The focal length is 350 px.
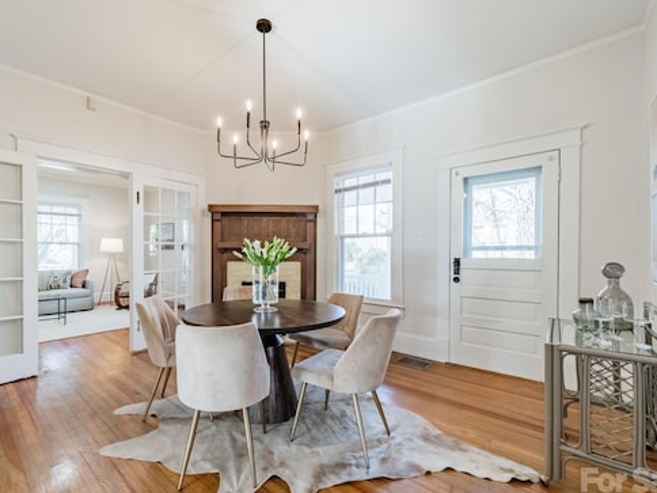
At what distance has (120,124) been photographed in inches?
140

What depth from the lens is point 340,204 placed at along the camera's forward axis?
4.57 metres

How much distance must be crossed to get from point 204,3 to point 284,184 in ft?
7.96

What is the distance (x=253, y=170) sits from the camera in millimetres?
4485

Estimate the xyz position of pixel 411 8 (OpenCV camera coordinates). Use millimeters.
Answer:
(533, -1588, 2481)

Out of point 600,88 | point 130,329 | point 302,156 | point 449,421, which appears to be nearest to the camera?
point 449,421

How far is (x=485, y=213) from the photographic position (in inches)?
141

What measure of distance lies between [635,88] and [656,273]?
1.47 metres

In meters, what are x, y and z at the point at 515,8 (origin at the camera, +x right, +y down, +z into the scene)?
(1.21, -1.58, 2.55)

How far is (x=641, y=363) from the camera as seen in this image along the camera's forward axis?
171cm

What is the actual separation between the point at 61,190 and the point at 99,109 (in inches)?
180

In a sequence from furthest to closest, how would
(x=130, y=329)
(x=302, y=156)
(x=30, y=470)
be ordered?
(x=302, y=156), (x=130, y=329), (x=30, y=470)

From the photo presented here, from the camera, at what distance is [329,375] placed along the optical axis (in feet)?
6.54

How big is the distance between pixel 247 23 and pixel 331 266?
111 inches

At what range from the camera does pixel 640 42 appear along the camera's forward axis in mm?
2846

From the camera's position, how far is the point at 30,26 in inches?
92.0

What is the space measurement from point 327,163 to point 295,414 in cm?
317

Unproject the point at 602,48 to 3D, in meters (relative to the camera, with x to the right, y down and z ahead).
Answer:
(2.02, -1.49, 2.96)

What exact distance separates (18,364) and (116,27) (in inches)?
115

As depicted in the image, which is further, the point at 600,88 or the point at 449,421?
the point at 600,88

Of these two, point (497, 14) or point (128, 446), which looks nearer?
point (128, 446)

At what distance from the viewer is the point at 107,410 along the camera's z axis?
2315 millimetres
